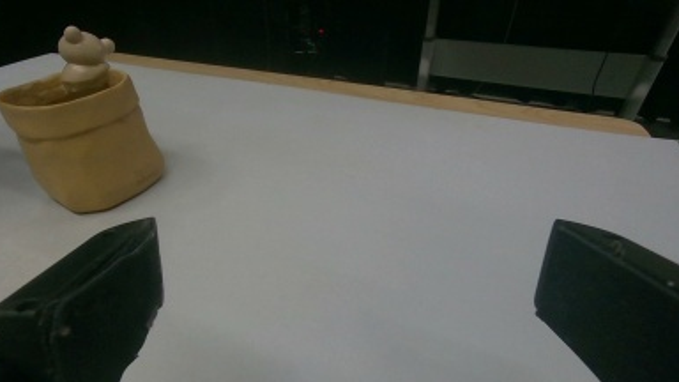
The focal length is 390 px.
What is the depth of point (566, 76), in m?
1.467
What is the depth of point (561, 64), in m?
1.455
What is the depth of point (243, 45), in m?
1.486
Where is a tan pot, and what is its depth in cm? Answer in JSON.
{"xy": [94, 158], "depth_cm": 24.3}
